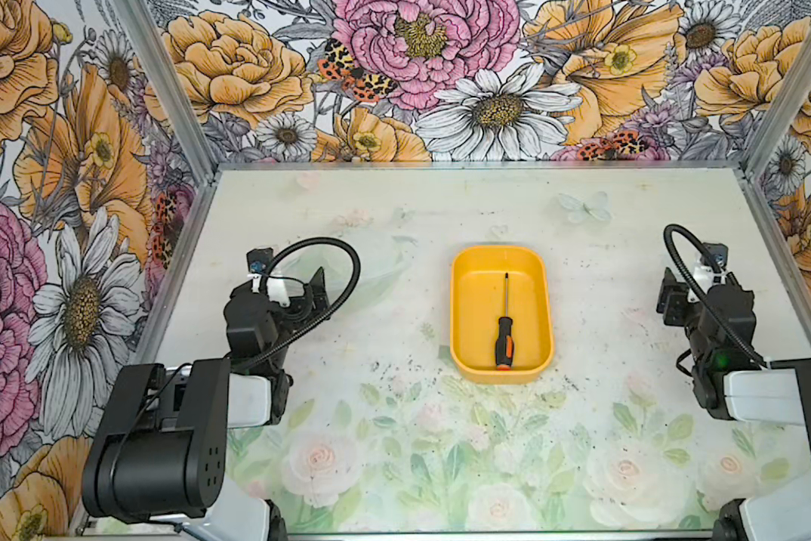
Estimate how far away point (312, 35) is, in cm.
104.1
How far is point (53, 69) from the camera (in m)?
0.80
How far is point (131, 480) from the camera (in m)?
0.45
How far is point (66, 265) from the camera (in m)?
0.83
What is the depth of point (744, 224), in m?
1.17
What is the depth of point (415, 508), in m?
0.81
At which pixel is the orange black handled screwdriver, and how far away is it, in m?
(504, 345), 0.931 m
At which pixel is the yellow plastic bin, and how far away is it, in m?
(476, 271), 1.035 m
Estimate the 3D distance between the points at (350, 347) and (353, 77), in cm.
51.0
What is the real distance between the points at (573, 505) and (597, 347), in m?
0.26
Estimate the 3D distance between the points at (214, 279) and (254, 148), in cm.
32.2
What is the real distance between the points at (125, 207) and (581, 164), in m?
0.90
